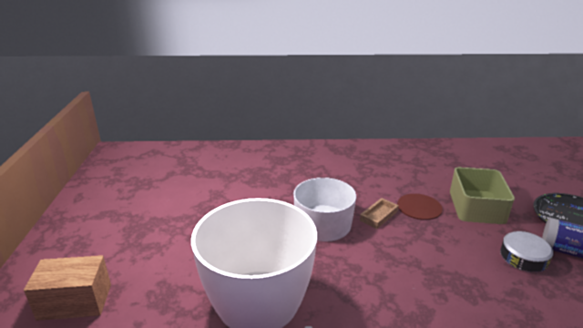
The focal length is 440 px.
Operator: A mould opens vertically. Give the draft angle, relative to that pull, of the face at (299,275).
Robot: 4 deg
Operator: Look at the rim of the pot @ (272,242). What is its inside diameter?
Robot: 183 mm
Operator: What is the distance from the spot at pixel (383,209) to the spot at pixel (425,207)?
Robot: 96 mm
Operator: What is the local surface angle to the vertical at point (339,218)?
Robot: 2 deg
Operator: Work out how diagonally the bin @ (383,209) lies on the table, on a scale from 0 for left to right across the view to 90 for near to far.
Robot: 48 deg
